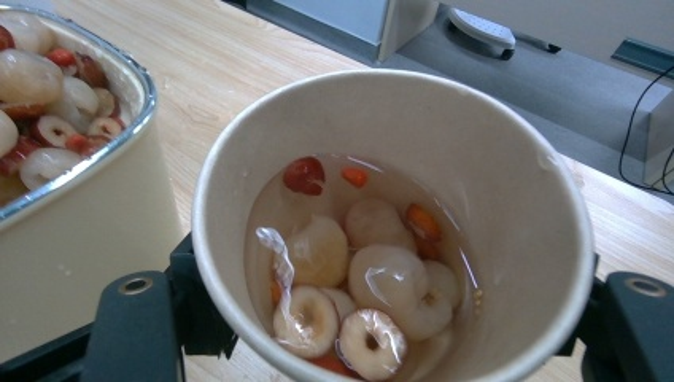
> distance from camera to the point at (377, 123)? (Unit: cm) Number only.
11.3
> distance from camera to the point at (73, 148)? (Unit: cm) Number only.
12.9
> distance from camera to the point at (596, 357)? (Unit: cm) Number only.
6.3
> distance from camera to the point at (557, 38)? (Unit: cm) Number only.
116.4
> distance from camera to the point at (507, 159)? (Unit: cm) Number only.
9.0
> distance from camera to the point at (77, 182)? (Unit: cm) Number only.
11.0
